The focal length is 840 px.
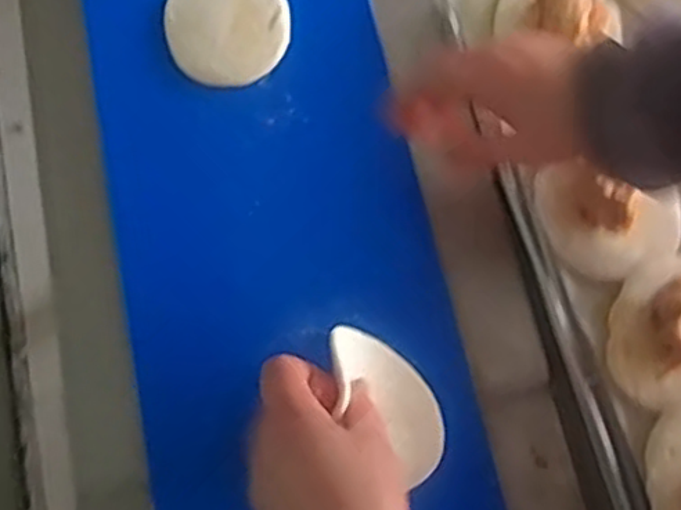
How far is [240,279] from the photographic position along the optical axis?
1.824 feet

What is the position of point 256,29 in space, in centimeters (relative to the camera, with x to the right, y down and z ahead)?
(-5.8, -15.8, 57.8)

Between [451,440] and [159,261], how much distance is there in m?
0.216

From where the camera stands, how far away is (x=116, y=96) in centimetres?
57.9

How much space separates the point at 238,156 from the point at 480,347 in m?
0.205

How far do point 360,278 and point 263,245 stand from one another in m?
0.068

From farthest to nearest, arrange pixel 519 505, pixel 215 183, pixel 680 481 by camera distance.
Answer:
pixel 215 183 → pixel 519 505 → pixel 680 481

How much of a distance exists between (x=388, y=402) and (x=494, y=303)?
0.098 meters

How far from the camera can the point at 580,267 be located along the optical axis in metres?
0.508

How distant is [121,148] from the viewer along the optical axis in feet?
1.870

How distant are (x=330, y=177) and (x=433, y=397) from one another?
16.0 centimetres

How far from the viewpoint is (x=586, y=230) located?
1.657 feet

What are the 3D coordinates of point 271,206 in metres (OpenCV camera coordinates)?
(-0.044, -0.034, 0.565)

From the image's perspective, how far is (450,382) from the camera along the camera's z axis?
1.751ft

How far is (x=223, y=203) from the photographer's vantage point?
564mm

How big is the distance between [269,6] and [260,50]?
0.038m

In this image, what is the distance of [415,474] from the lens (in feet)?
1.650

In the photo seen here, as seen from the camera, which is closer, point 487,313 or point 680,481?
point 680,481

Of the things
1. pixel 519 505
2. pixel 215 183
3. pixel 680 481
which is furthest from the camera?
pixel 215 183

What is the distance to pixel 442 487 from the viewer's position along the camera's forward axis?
1.672 feet

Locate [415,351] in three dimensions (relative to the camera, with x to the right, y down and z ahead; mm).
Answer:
(50, 61, 543)

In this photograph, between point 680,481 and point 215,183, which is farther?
point 215,183
